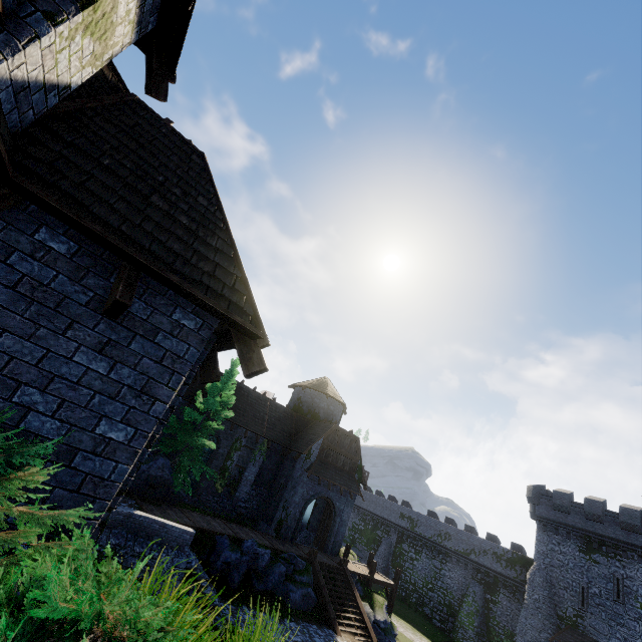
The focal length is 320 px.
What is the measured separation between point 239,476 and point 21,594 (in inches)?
984

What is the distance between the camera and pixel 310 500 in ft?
80.8

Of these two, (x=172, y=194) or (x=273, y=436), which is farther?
(x=273, y=436)

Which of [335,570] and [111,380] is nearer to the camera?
[111,380]

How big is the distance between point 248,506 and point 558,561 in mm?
29802

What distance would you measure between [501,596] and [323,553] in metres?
24.4

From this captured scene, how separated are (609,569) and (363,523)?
31.9 m

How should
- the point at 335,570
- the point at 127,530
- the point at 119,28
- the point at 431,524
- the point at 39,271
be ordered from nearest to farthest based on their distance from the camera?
the point at 39,271 < the point at 119,28 < the point at 127,530 < the point at 335,570 < the point at 431,524

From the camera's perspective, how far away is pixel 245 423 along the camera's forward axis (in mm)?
25453

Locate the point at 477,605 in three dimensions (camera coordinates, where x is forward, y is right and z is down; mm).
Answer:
(34719, 16980, 30759)

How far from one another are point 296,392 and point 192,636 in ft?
99.7

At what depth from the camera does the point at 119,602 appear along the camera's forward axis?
2.24m

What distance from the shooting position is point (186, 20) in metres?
4.09

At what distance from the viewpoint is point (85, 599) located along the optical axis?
7.06ft

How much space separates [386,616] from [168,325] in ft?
89.1

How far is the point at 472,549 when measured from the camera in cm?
3819

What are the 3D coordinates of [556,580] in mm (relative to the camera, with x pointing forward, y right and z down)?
(29750, 21801, 24032)

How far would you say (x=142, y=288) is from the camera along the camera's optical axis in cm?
395

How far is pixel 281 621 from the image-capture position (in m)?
16.2

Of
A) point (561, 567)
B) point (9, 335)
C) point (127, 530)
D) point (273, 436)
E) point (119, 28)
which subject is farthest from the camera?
point (561, 567)

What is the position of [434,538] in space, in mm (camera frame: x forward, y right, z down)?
(41969, 14886, 28394)

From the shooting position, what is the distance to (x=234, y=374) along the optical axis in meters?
22.8

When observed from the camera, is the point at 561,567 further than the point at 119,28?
Yes
